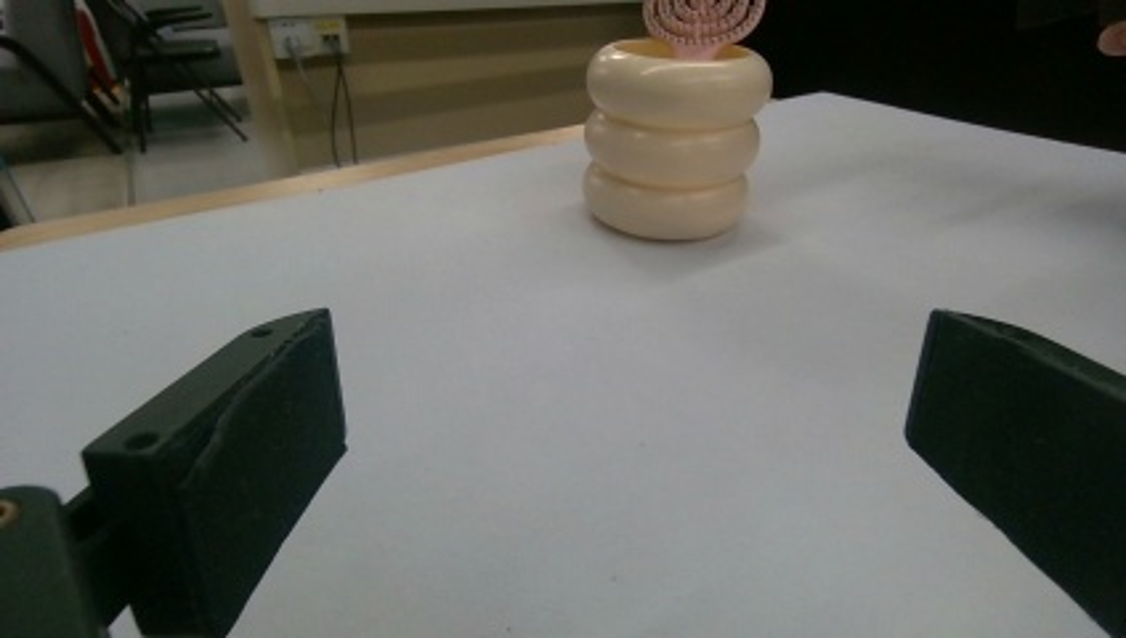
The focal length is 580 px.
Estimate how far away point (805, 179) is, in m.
0.438
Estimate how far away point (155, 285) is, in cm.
29.4
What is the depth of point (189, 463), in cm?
5.9
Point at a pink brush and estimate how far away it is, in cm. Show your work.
Pixel: (713, 33)
Edges: (649, 30), (750, 30)
Size in the image = 750 - 649 = 101 px
Actual size ≈ 5.2 cm
Distance = focal length × actual size / size in the image = 580 × 5.2 / 101 = 29.9 cm
